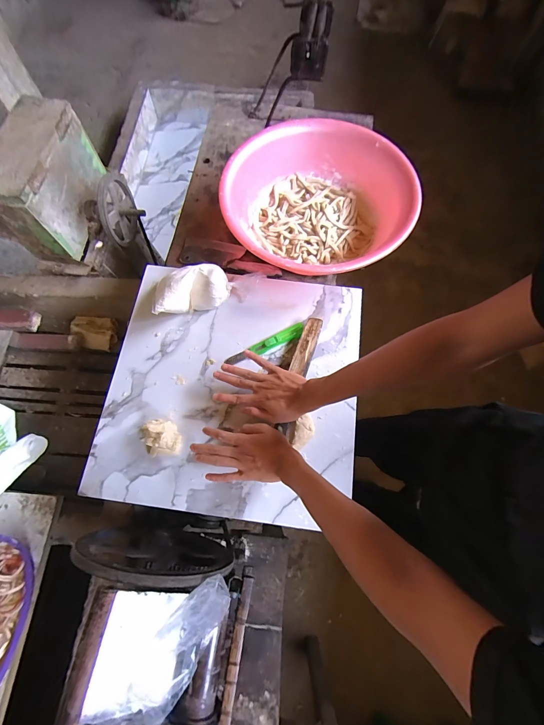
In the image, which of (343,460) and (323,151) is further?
(323,151)

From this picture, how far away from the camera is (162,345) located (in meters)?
0.636

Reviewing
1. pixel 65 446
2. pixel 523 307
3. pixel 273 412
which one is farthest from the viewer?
pixel 65 446

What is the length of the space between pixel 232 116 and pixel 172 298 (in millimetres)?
663

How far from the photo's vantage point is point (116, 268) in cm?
100.6

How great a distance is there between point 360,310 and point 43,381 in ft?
3.408

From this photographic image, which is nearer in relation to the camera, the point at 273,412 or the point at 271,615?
the point at 273,412

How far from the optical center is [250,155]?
697 millimetres

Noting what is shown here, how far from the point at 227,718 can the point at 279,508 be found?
0.291 meters

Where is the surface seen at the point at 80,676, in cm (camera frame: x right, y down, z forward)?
(-24.6, 40.3, 38.5)

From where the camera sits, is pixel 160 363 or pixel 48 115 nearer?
pixel 160 363

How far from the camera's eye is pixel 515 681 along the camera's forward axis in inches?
7.00

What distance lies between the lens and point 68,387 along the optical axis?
1.001m

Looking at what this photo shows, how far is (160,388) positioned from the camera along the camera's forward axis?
1.988 feet

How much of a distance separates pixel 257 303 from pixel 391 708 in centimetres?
135.1

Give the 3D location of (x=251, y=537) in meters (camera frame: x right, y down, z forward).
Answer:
(-0.050, 0.419, 0.717)

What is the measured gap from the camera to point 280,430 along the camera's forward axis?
1.765ft

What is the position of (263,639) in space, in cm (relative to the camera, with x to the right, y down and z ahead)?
(-1.8, 59.3, 64.3)

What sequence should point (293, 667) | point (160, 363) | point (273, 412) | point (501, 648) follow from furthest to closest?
point (293, 667)
point (160, 363)
point (273, 412)
point (501, 648)

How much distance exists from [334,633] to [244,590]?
91.4cm

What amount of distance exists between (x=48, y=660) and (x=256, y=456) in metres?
1.173

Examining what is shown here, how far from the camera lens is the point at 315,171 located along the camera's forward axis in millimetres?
792

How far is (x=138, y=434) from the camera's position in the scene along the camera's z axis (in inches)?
22.67
